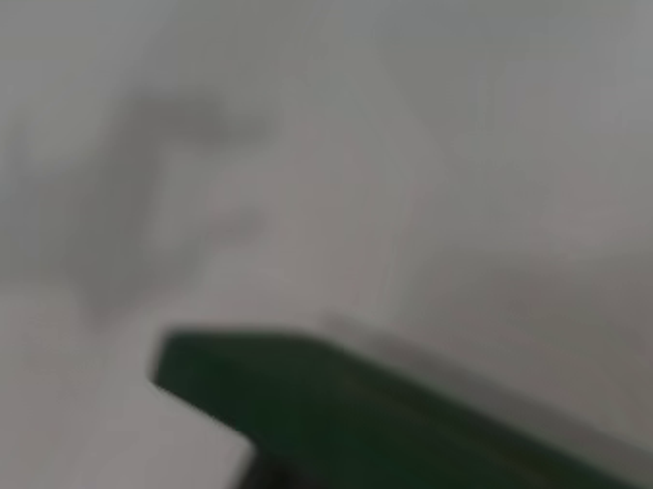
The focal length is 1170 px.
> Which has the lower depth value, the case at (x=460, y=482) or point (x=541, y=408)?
case at (x=460, y=482)
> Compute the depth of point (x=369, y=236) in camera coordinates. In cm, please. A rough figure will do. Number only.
40
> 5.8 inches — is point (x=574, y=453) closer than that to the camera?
no
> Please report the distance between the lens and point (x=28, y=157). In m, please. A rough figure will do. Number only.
0.52
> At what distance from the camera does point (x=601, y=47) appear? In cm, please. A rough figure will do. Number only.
37
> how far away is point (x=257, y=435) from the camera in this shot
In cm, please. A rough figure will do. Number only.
31
